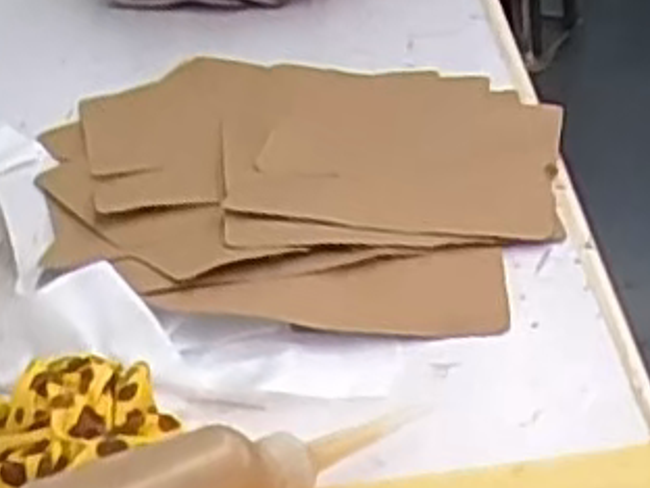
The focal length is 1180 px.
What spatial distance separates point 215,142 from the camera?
31.07 inches

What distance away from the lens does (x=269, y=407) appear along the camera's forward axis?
0.567m

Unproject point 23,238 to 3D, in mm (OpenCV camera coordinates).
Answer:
(-193, -3, 753)

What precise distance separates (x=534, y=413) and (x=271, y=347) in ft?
0.444

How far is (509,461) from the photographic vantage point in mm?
516

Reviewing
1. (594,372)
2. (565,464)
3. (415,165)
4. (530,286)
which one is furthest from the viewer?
(415,165)

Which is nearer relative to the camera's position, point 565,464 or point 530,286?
point 565,464

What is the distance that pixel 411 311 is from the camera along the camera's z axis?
0.609 metres

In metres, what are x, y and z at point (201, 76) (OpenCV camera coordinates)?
(-0.095, -0.129, 0.897)

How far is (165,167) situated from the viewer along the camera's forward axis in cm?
75.9

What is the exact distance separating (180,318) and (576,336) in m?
0.198

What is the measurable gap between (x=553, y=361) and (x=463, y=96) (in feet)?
0.974

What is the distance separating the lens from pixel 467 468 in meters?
0.519

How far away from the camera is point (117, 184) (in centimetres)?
74.5

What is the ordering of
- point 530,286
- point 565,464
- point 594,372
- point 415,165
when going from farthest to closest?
point 415,165 → point 530,286 → point 594,372 → point 565,464

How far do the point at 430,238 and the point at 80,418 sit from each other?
23.9 centimetres

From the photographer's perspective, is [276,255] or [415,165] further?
[415,165]

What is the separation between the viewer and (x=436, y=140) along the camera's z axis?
744mm

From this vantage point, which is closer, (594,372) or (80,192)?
(594,372)

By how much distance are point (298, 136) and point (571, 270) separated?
208mm

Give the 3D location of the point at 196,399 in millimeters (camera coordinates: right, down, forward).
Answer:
(-62, 75, 569)

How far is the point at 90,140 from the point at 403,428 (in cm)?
40.9

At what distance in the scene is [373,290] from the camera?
0.624m
